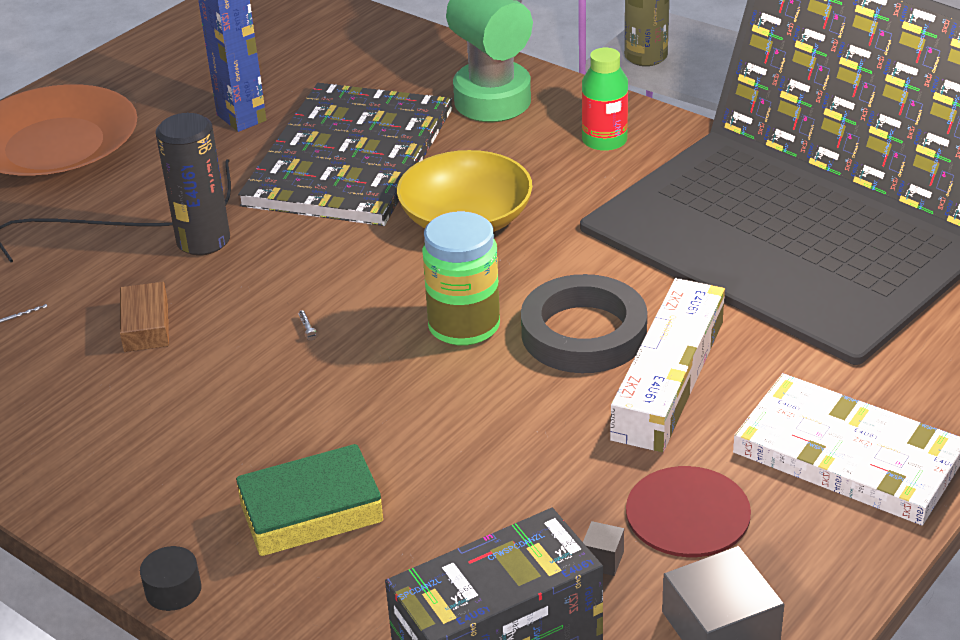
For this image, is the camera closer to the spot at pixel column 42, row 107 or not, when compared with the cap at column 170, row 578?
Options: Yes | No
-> No
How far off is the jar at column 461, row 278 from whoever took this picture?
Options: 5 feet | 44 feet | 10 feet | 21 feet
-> 5 feet
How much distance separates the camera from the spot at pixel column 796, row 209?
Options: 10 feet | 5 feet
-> 5 feet
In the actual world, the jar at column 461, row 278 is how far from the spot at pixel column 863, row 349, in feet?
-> 1 foot
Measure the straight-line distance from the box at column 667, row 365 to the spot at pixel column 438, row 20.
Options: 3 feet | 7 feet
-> 7 feet
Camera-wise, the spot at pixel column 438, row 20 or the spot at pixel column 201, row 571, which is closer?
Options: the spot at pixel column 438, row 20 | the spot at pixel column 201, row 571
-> the spot at pixel column 201, row 571
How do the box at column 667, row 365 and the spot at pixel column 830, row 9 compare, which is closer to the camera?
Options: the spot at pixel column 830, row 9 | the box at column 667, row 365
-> the box at column 667, row 365
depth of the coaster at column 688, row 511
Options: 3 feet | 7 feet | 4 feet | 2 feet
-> 4 feet
